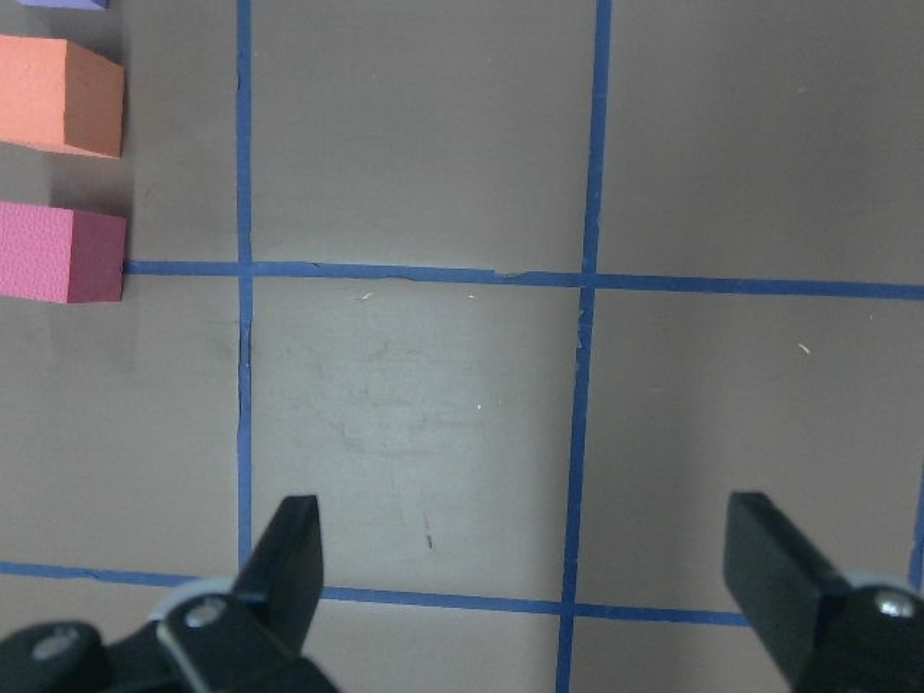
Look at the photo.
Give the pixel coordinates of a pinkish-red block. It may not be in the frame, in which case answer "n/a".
x=61, y=253
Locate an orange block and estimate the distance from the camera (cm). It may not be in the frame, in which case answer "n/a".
x=58, y=97, 41 centimetres
